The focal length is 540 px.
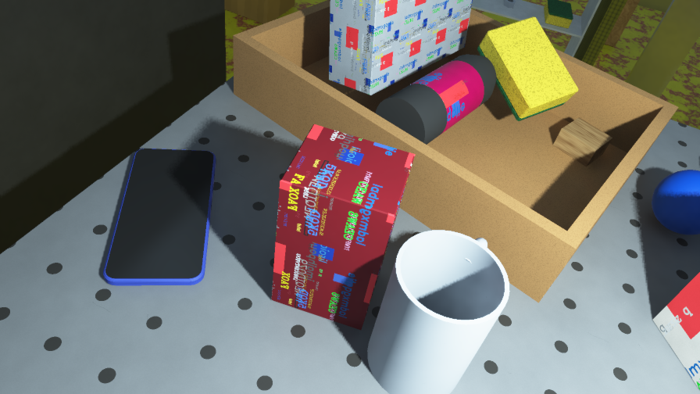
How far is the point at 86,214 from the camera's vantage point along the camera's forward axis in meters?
0.469

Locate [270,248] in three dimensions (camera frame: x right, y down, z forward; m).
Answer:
(-0.070, 0.046, 0.472)

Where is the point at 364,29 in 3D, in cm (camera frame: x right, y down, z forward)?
(1.4, -16.6, 53.2)

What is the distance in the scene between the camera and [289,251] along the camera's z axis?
38.5 centimetres

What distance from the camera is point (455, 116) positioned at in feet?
1.788

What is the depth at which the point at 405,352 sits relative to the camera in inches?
13.86

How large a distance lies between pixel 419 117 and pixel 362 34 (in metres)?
0.108

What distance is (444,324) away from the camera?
31.7cm

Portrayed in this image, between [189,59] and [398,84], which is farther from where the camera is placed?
[189,59]

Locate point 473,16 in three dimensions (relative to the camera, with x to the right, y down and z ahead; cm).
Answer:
(16.1, -23.5, 69.6)

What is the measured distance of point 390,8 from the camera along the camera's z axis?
531 mm

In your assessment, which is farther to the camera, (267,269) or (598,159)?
(598,159)

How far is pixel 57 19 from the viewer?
2.111ft

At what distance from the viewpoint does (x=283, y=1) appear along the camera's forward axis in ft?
7.958

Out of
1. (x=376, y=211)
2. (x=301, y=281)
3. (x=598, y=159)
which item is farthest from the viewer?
(x=598, y=159)

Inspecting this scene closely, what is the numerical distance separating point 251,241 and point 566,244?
26.4 cm

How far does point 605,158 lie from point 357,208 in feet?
1.395

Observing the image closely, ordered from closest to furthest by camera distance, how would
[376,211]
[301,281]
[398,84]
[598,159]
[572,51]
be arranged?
1. [376,211]
2. [301,281]
3. [598,159]
4. [398,84]
5. [572,51]

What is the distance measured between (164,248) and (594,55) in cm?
152.4

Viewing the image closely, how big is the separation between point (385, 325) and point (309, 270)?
0.070 metres

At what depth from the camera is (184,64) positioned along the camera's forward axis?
913 millimetres

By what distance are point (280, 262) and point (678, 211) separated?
0.399m
